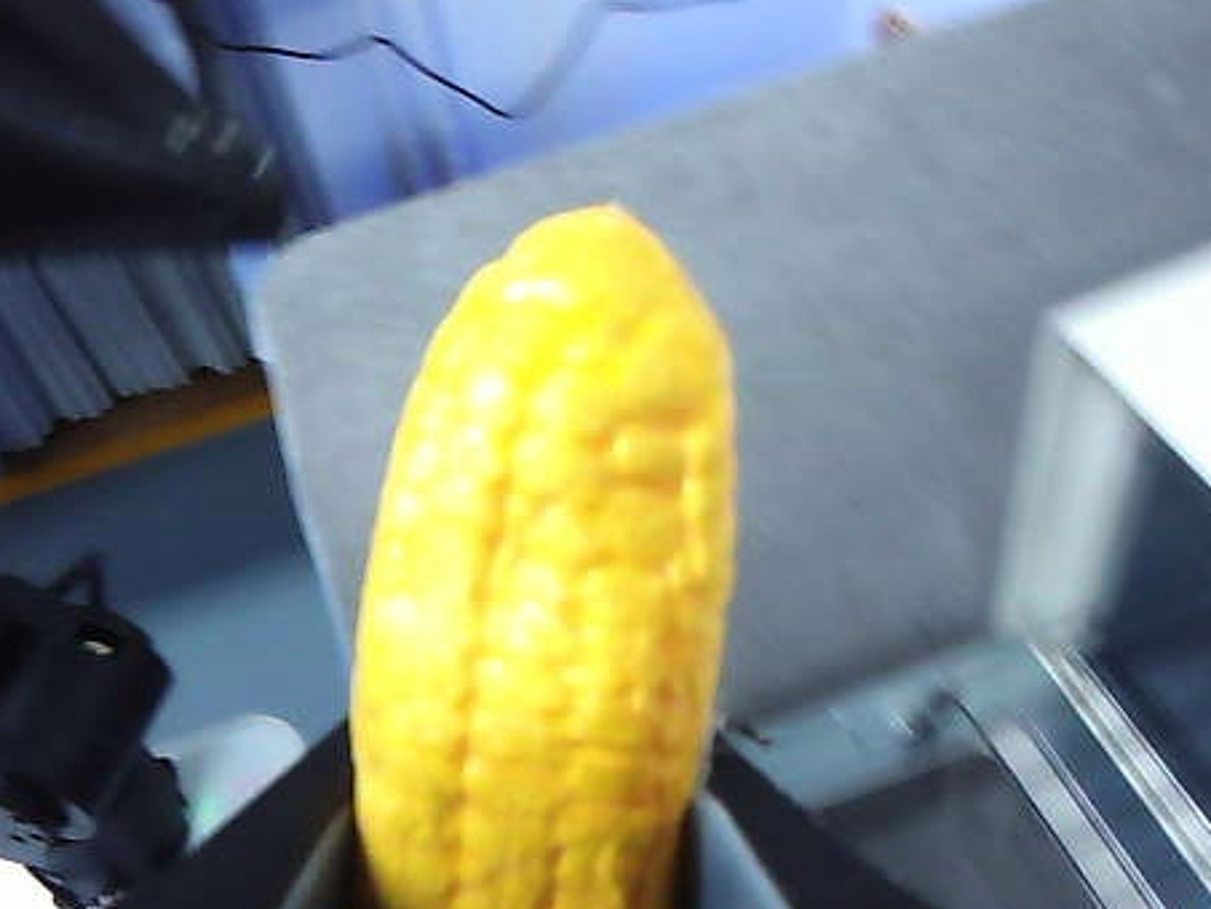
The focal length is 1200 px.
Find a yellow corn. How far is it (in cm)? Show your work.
Position in the image: (544, 621)
Endpoints: (354, 669), (713, 708)
Apparent size = √((713 - 354)² + (708 - 669)²) = 361 px
Real size ≈ 3.1 cm
Distance = focal length × real size / apparent size = 1200 × 3.1 / 361 = 10.3 cm
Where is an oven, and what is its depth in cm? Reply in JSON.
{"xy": [1196, 410], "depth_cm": 32.7}
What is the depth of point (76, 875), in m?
0.473
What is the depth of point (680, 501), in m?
0.100
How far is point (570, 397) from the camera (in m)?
0.097
